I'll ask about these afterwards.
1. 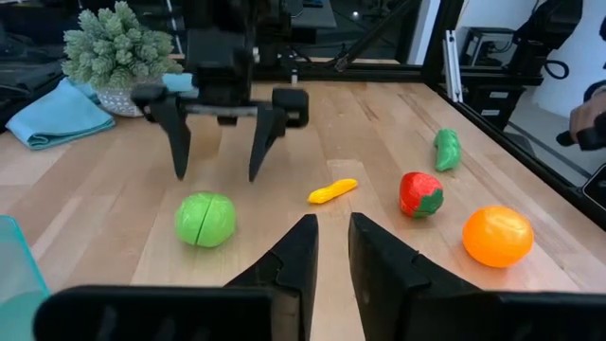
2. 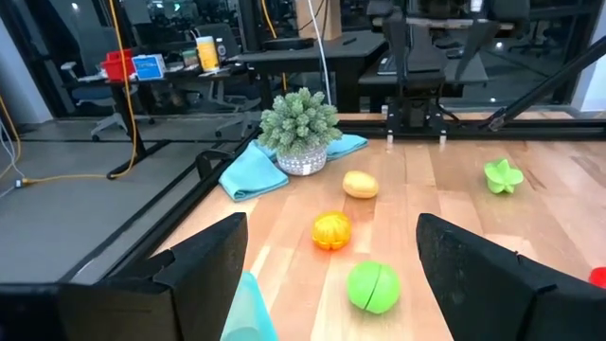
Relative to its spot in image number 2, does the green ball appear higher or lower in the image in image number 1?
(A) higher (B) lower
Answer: (A) higher
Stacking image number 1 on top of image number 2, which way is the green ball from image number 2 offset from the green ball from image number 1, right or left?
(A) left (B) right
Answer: (B) right
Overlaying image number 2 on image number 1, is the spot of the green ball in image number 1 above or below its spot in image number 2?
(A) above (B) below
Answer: (A) above
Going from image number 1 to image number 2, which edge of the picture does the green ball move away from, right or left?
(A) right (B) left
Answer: (B) left
